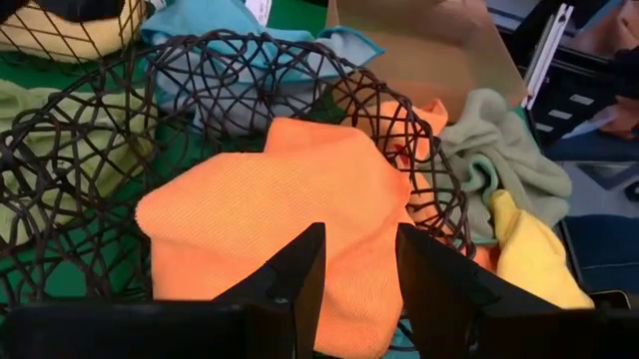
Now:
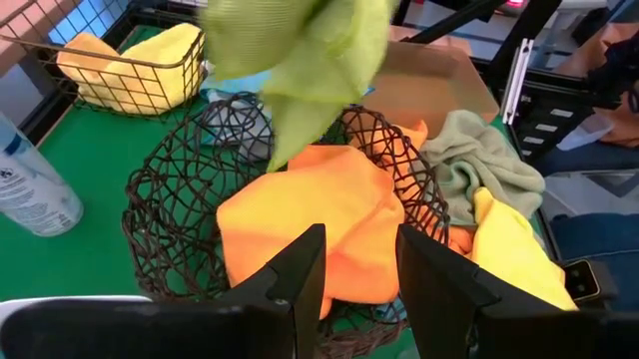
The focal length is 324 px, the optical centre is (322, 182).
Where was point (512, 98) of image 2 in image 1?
[537, 77]
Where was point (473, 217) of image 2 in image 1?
[493, 231]
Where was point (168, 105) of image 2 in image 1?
[97, 53]
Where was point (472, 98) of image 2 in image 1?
[494, 74]
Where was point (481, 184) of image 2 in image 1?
[500, 186]
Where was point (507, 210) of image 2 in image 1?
[534, 223]
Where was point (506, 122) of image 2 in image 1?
[525, 106]
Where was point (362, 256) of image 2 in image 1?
[359, 298]
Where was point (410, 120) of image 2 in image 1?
[422, 97]
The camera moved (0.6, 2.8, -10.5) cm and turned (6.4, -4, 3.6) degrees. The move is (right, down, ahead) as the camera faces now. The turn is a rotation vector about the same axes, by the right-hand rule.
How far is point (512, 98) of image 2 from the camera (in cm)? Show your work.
In image 1: (537, 77)
Lens distortion: small
With the camera's turn undone = (537, 77) rotated by (-6.4, 4, -3.6) degrees = (557, 98)
Shift in x = 557 - 512 = 45 px
Pixels from centre = 557 - 322 = 235 px
Depth = (focal length * move right - pixels from centre * move ahead) / shift = (324 * 0.6 - 235 * (-10.5)) / 45 = (194.4 - (-2467.5)) / 45 = 2661.9 / 45 = 59.2 cm
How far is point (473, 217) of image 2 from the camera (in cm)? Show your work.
In image 1: (493, 231)
Lens distortion: small
With the camera's turn undone = (493, 231) rotated by (-6.4, 4, -3.6) degrees = (532, 259)
Shift in x = 532 - 473 = 59 px
Pixels from centre = 532 - 322 = 210 px
Depth = (focal length * move right - pixels from centre * move ahead) / shift = (324 * 0.6 - 210 * (-10.5)) / 59 = (194.4 - (-2205)) / 59 = 2399.4 / 59 = 40.7 cm
